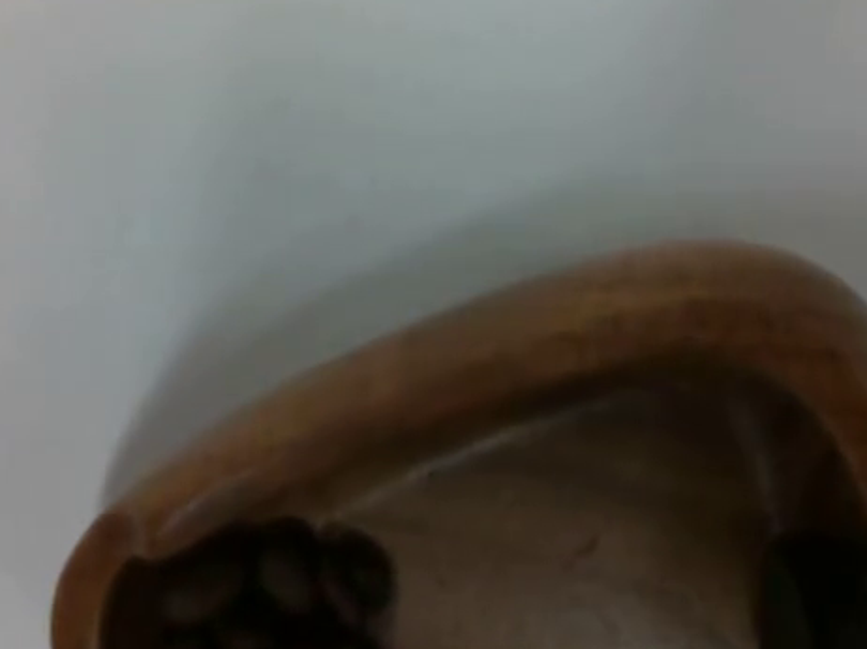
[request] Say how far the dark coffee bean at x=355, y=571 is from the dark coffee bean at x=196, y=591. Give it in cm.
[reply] 1.7
